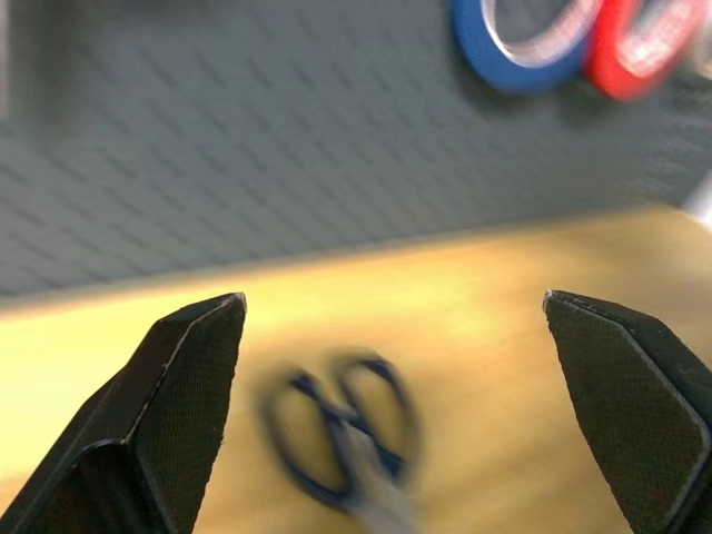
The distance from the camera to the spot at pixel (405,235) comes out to 39.9 centimetres.
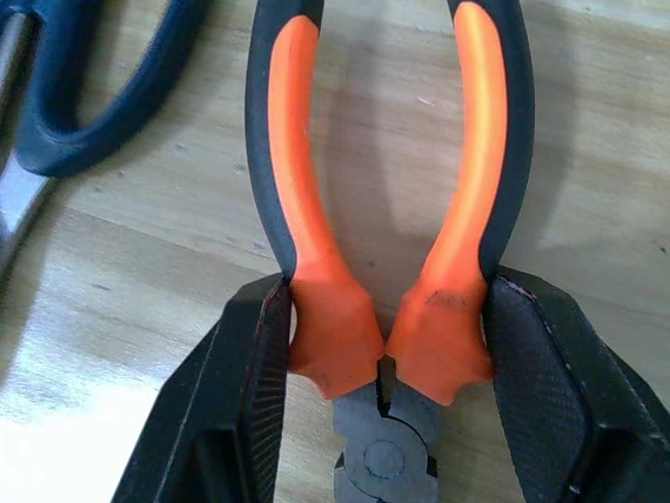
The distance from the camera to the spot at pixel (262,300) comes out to 7.9 centimetres.
